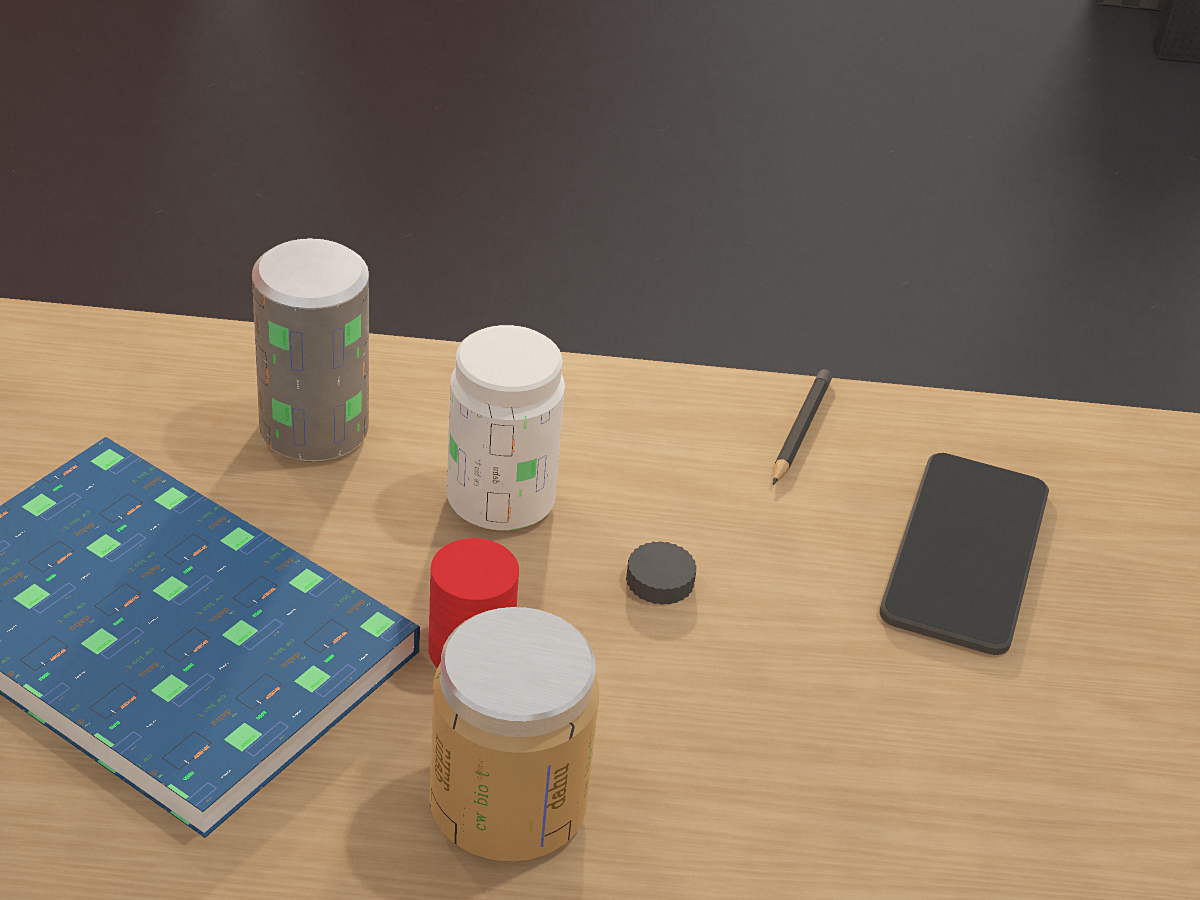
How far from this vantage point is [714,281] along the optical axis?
2850 millimetres

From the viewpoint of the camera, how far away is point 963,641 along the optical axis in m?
1.09

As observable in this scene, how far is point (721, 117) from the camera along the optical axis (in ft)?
10.51

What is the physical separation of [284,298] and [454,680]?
0.954 feet

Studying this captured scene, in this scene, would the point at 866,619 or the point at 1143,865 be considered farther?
the point at 866,619

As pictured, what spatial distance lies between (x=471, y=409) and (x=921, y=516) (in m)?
0.28

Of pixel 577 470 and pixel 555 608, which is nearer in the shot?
pixel 555 608

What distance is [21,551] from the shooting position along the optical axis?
1068 mm

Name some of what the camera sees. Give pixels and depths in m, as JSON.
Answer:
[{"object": "cap", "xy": [661, 572], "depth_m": 1.106}, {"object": "phone", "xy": [966, 554], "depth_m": 1.143}]

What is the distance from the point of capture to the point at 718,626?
1.09 meters

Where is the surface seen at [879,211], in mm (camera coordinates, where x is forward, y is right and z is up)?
(3025, 433, 369)

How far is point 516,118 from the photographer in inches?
124.04

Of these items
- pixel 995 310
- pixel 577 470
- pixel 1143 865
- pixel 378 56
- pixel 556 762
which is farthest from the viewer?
pixel 378 56

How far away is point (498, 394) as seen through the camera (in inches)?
42.12

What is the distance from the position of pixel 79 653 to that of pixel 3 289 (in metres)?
1.81

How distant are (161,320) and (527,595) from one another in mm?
337

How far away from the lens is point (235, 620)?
1.04 metres

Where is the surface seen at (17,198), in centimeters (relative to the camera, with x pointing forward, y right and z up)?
(287.4, -85.6, 37.0)
